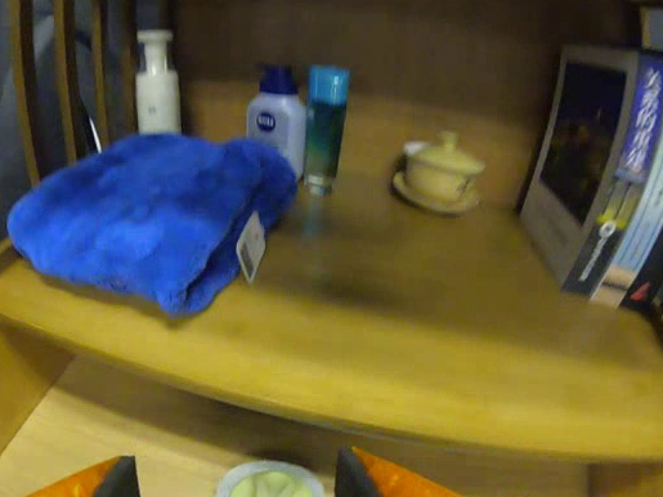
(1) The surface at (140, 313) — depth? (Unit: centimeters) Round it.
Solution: ~24 centimeters
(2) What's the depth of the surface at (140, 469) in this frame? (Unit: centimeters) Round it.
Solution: ~23 centimeters
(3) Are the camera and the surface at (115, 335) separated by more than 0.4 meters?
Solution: No
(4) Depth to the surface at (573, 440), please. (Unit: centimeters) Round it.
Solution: ~19 centimeters
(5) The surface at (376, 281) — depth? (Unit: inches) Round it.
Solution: ~12 inches
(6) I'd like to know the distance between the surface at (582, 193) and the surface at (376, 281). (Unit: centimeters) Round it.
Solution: ~22 centimeters
